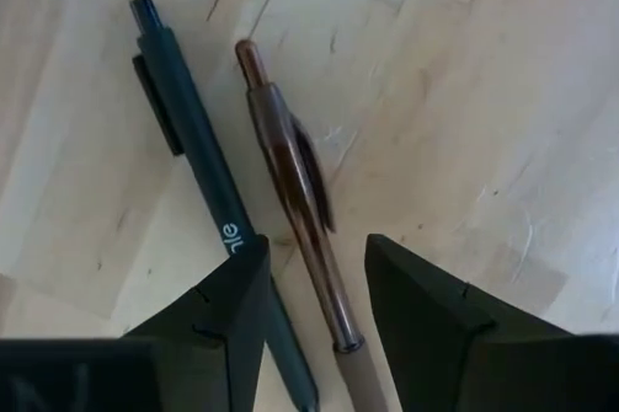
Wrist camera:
wrist-cam gripper alignment to the black pen at pixel (160, 67): 4.5 cm left and 4.9 cm up
fingers-to-brown pen at pixel (286, 143) vertical offset, tool frame: 2.8 cm up
end effector advance needed to reach the brown pen at pixel (286, 143): 1.6 cm
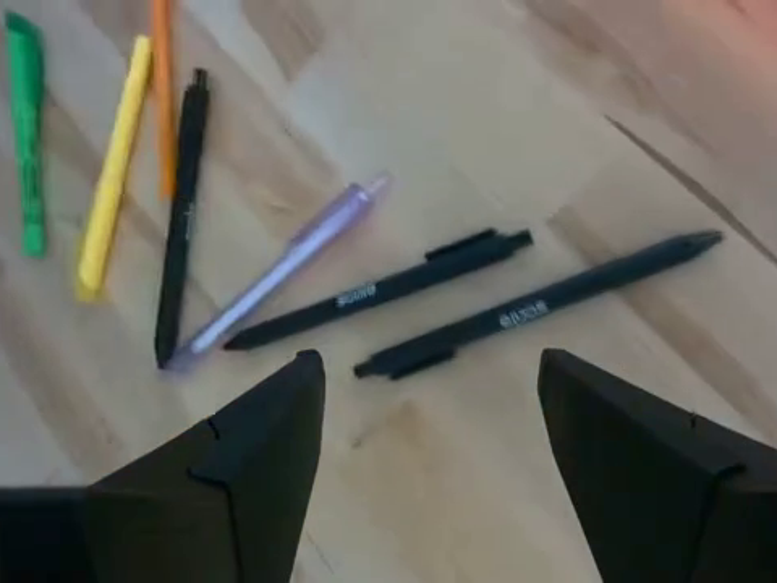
wrist-cam gripper alignment to the orange pencil: 12.4 cm left and 1.3 cm up
fingers-to-green pen at pixel (25, 33) vertical offset, tool frame: 8.8 cm up
end effector advance needed to reach the orange pencil: 16.6 cm
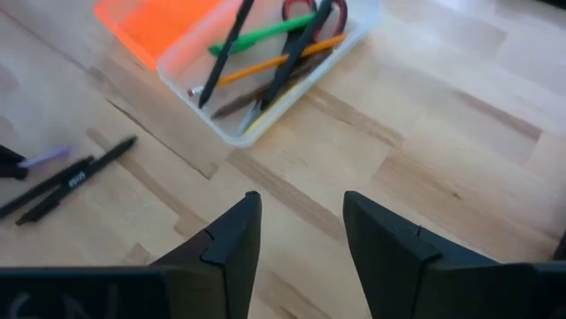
wrist-cam gripper alignment to the green pen at pixel (246, 41): 4.9 cm left and 6.7 cm up
fingers-to-orange pencil vertical offset, tool frame: 5.8 cm up
end effector advance needed to reach the black pen at pixel (46, 206): 16.0 cm
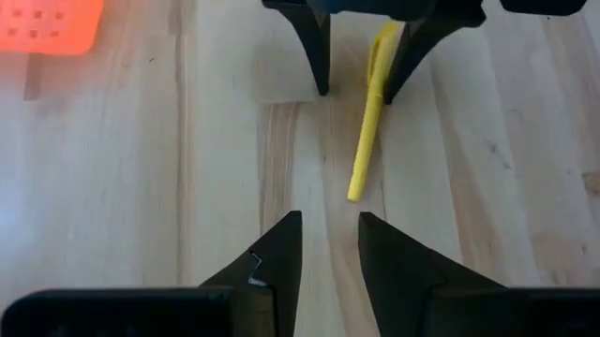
wrist-cam gripper alignment to the orange lid: 22.5 cm left and 8.3 cm up
end effector advance needed to reach the orange lid: 18.0 cm
